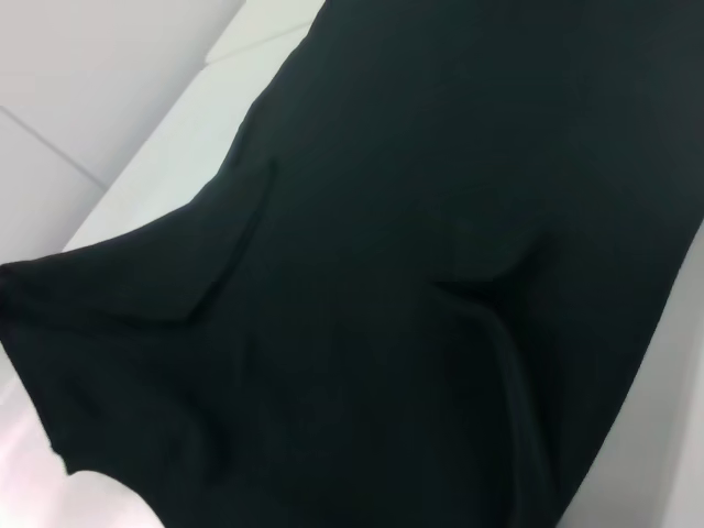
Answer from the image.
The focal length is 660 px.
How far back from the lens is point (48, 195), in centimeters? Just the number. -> 89.7
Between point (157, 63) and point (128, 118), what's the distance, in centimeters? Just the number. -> 9.3
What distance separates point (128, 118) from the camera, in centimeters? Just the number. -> 95.1
